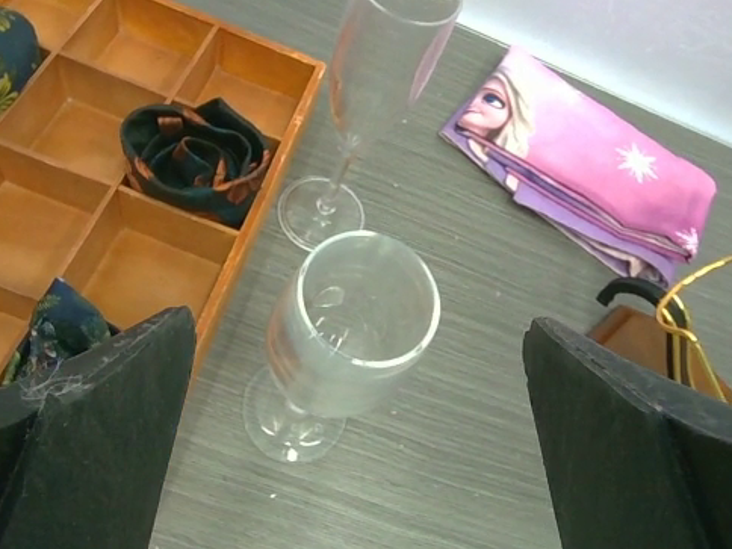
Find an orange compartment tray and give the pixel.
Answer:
[34, 164]

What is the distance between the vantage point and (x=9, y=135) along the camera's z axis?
0.380 metres

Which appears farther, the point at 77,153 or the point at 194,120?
the point at 77,153

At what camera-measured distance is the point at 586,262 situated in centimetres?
50.5

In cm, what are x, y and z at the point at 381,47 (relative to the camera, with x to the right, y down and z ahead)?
(0.8, -10.9, 28.1)

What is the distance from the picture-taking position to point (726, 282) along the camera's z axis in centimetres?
54.0

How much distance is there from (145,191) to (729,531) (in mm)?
350

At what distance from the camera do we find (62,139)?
422mm

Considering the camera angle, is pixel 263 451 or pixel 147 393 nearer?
pixel 147 393

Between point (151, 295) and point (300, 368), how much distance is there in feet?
0.628

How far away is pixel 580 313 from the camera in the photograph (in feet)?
1.572

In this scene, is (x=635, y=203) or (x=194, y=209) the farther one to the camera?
(x=635, y=203)

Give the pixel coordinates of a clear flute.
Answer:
(389, 35)

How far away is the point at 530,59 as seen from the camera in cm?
56.2

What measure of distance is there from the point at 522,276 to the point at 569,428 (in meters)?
0.374

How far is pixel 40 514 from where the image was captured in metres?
0.079

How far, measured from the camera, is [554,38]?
0.614 metres

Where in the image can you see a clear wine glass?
(344, 322)

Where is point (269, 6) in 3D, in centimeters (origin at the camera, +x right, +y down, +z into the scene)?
(-8.9, -25.0, 54.4)

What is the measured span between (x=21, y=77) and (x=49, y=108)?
4.4cm
